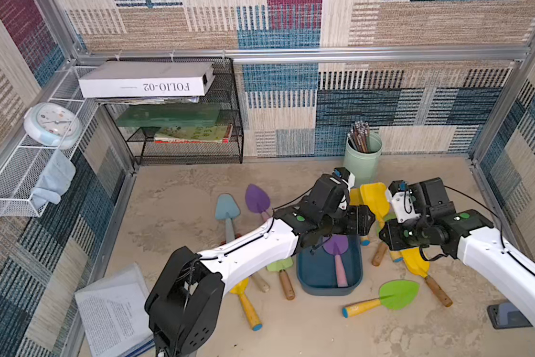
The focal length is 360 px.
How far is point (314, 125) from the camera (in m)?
1.176
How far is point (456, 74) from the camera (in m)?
1.036
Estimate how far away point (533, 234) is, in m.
0.998
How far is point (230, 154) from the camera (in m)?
1.098
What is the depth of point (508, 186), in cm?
110.7
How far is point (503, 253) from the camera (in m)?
0.538
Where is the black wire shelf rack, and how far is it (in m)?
(207, 128), 1.044 m
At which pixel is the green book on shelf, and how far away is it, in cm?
(133, 114), 103.0 cm
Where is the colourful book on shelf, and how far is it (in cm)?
(221, 135), 102.3 cm
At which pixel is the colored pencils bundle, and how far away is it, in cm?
(359, 134), 105.2 cm
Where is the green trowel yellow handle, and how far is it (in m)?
(394, 294), 0.930 m
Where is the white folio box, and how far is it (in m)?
(127, 79), 0.813 m
